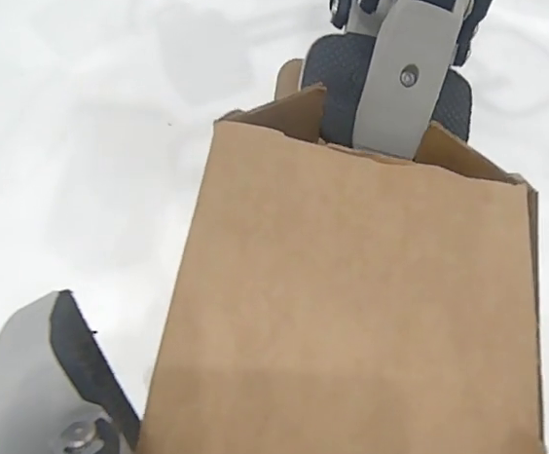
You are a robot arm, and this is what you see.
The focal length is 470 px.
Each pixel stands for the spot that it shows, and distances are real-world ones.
What is the direct line distance between the spot at (121,18) and the spot at (9,20)? -> 5.1 cm
For this image, determine the depth of the spot at (420,64). -> 13.0 cm
Please compute the straight-line distance between the spot at (55,337) and the spot at (420,64). -> 11.2 cm
